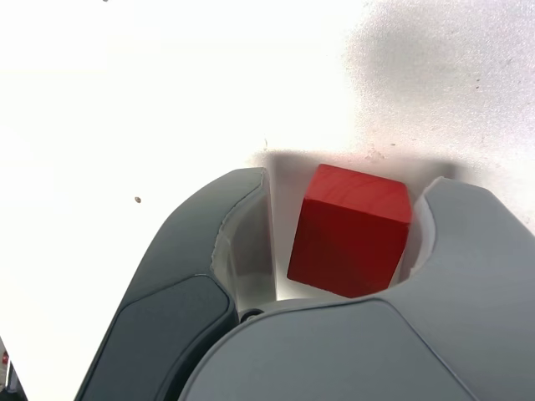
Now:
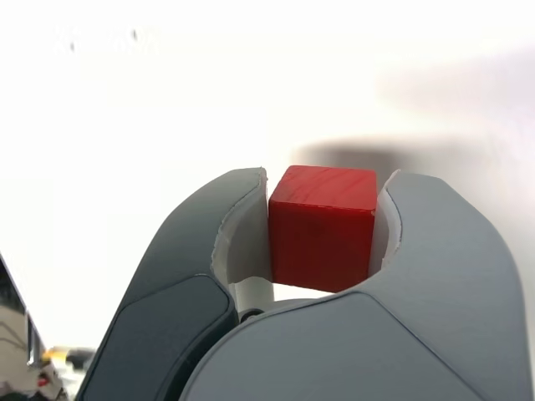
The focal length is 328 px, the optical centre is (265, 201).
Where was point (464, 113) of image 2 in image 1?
out of view
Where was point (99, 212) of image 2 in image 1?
hidden
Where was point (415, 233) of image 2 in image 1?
moved
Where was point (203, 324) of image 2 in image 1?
on the gripper
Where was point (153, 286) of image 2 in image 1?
on the gripper
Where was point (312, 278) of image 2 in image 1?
moved
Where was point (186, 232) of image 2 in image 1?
on the gripper
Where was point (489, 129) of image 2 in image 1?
out of view
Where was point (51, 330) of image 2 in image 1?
out of view
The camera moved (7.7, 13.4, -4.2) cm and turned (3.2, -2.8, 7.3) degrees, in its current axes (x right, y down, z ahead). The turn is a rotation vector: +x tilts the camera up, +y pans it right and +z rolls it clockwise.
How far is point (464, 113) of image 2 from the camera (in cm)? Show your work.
Same point in image 1: out of view, so can't triangulate
Depth by eye ≈ 18.0 cm
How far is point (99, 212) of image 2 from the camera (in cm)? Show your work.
Same point in image 1: hidden, so can't triangulate
Depth by eye ≈ 30.3 cm
